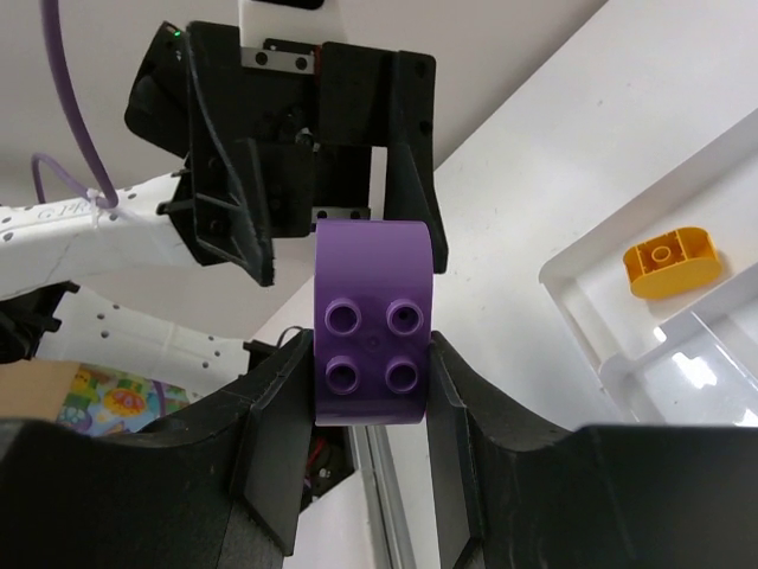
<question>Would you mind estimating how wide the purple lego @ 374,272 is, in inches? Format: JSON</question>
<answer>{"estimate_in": 1.2}</answer>
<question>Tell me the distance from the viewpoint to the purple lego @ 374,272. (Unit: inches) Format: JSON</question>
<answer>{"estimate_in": 4.9}</answer>
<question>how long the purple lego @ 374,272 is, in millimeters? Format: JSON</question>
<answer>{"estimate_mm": 57}</answer>
